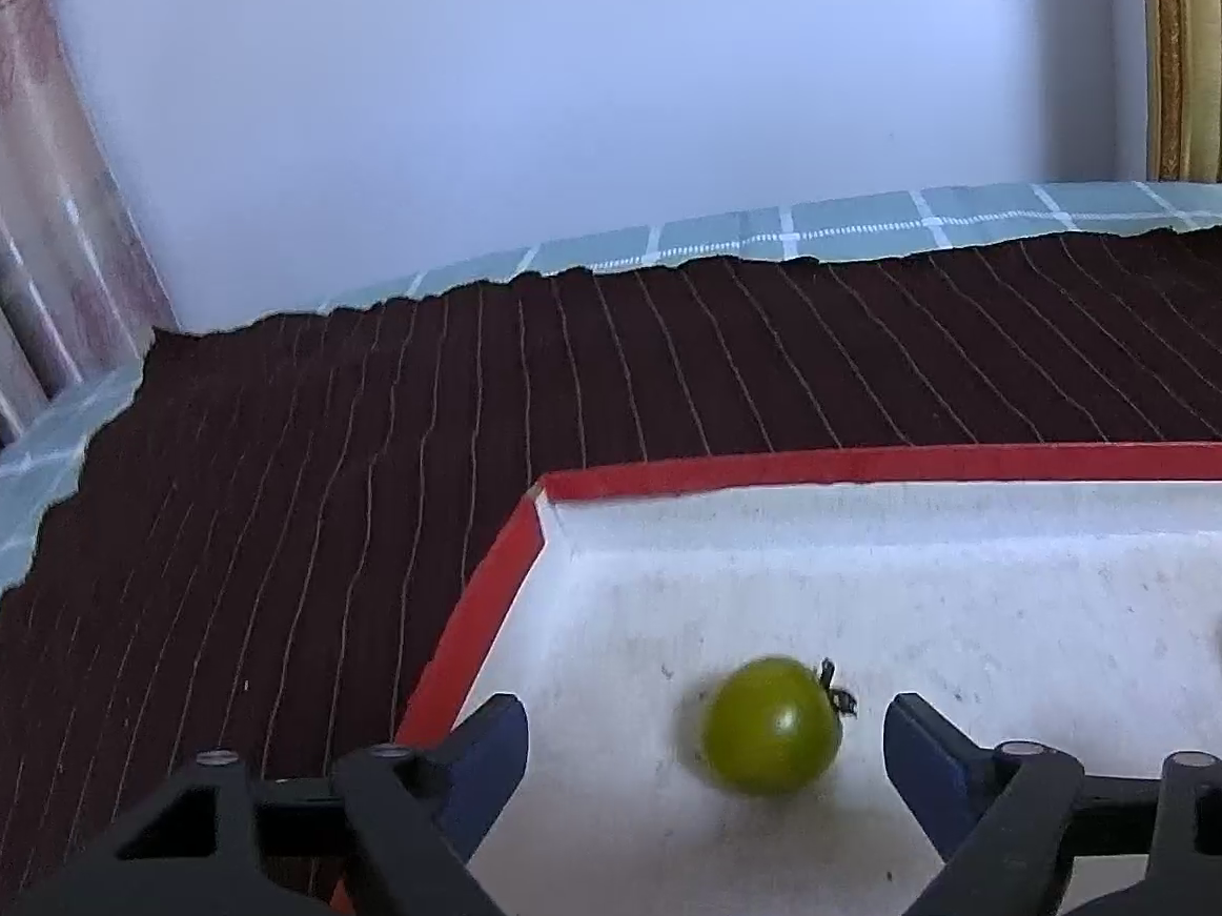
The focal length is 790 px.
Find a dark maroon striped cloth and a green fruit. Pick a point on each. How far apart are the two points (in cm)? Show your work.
Dark maroon striped cloth: at (256, 563), depth: about 30.3 cm
Green fruit: at (770, 729), depth: about 17.6 cm
Offset in the image plane: about 21.3 cm
Depth offset = 30.3 - 17.6 = 12.7 cm
Total distance = sqrt(offset in the image plane^2 + depth offset^2) = sqrt(21.3^2 + 12.7^2) = 24.8 cm
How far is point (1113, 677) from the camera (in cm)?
19.4
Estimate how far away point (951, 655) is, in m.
0.211
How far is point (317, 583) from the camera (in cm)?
28.5
